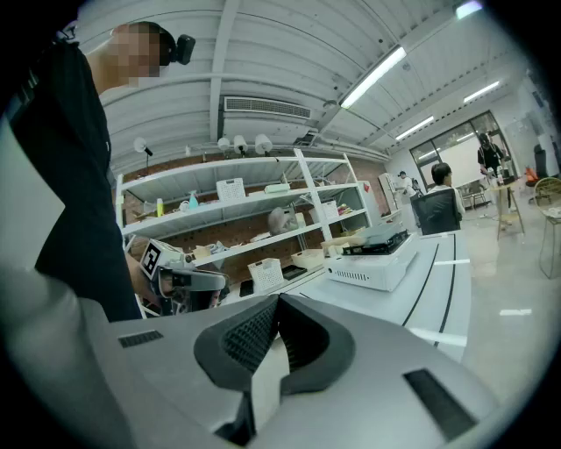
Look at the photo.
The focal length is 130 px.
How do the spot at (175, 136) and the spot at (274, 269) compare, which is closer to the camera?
The spot at (274, 269)
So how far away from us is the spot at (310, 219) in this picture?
2.1 m
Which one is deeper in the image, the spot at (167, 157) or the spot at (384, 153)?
The spot at (384, 153)
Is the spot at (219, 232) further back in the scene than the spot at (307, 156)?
No
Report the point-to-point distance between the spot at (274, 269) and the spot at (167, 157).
2.1 m
